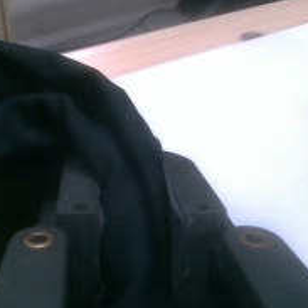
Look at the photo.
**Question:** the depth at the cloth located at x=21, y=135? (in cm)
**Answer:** 10.6 cm

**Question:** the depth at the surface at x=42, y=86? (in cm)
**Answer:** 11.3 cm

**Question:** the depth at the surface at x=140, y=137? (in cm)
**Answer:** 10.1 cm

